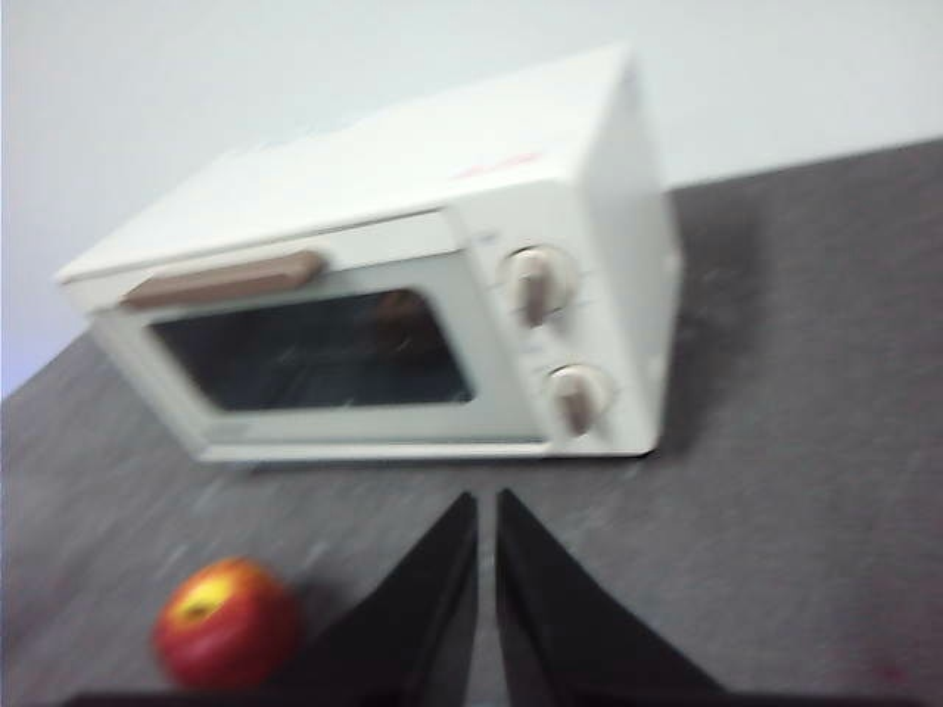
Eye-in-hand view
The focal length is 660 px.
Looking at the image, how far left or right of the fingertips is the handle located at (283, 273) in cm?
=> Looks like 10.2 cm to the left.
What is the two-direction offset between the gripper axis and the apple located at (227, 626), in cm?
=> It's 13.2 cm to the left and 18.4 cm down in the gripper's frame.
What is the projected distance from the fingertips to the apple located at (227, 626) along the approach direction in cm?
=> Looks like 16.5 cm.
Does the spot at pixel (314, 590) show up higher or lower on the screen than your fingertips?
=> The spot at pixel (314, 590) is lower in the shot.
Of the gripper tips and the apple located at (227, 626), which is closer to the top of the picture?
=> The gripper tips are nearer the top of the picture than the apple located at (227, 626).
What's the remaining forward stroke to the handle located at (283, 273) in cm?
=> About 22.6 cm along the axis.
